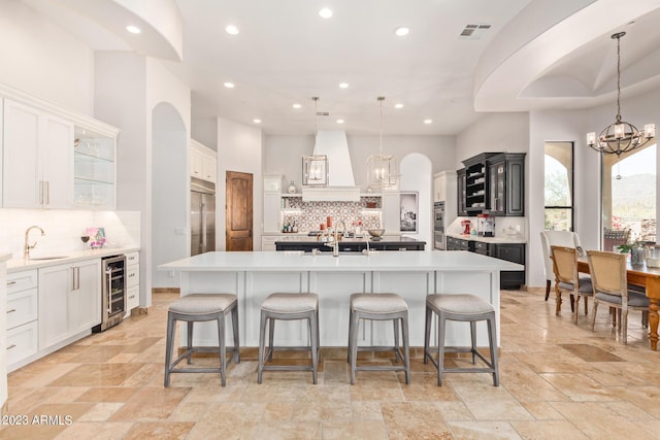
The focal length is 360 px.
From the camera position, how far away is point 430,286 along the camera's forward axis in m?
3.29

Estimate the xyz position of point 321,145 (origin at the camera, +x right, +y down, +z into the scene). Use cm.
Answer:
(-21, -175, 852)

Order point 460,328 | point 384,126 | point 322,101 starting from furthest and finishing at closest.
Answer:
point 384,126, point 322,101, point 460,328

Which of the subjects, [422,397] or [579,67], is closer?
[422,397]

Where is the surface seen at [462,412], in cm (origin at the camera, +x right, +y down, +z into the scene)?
(87, 127, 238)

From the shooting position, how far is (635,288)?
4.27m

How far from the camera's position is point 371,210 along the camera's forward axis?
29.4 ft

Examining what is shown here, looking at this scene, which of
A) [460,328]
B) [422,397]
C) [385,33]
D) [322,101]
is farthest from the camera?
[322,101]

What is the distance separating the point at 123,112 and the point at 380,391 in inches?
179

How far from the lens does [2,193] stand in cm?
313

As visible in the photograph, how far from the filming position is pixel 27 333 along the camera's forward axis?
3061mm

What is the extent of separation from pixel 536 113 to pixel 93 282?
23.1ft

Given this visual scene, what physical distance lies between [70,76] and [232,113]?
3.17 m

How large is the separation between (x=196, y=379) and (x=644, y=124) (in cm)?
667

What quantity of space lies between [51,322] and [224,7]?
136 inches

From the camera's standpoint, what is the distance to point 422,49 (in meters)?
4.55

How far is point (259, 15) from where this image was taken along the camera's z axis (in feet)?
12.6

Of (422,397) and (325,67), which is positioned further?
(325,67)

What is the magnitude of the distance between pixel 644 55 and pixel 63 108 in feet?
23.2

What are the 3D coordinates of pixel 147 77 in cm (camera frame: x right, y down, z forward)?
(-238, -186, 472)

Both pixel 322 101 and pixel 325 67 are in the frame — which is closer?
pixel 325 67

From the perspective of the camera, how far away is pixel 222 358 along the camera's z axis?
8.83 feet

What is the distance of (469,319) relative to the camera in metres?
2.70
